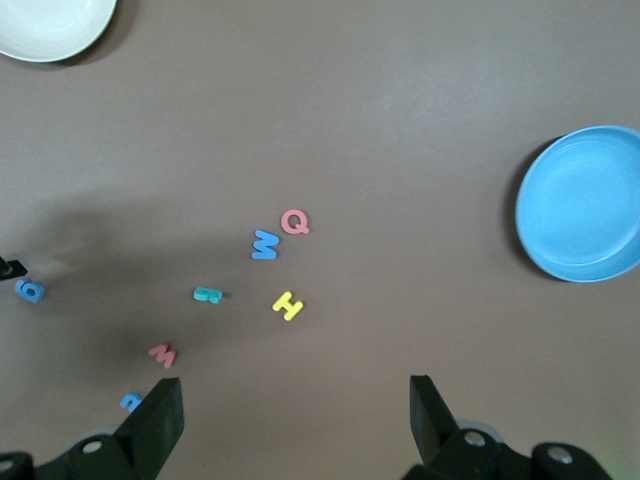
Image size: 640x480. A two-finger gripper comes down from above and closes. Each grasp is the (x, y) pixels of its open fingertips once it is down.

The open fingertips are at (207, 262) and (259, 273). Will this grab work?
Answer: No

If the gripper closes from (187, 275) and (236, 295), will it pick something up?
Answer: No

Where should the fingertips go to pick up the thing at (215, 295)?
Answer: [[207, 305], [211, 281]]

